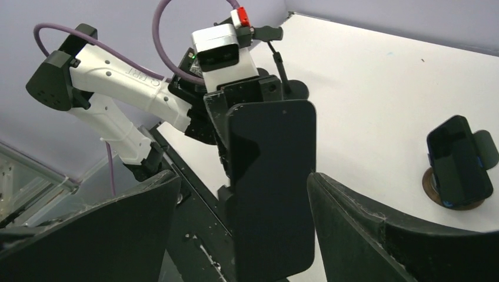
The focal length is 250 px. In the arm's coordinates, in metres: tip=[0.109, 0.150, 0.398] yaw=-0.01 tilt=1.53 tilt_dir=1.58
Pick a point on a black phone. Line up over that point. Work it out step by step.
Black phone: pixel (463, 187)
Where the gripper would land: (268, 204)
Offset right in the picture ≈ 0.231 m
Offset up in the picture ≈ 0.097 m
Picture right, in the arm's axes = (cos(yaw), sin(yaw)) = (cos(-0.01), sin(-0.01)) = (1.000, -0.010)
Picture up, in the arm's axes = (-sin(yaw), cos(yaw)) = (0.010, 1.000)
Move = offset right × picture right + offset up × picture up = 0.231 × (1.000, -0.010) + 0.097 × (0.010, 1.000) = (0.232, 0.095) m
Goal = tip + move = (0.109, 0.150) + (0.232, 0.095) = (0.341, 0.245) m
Length of the move = √(0.232² + 0.095²) = 0.251 m
Lined up to begin with (within 0.02 m)? 0.251 ≥ 0.02, so no
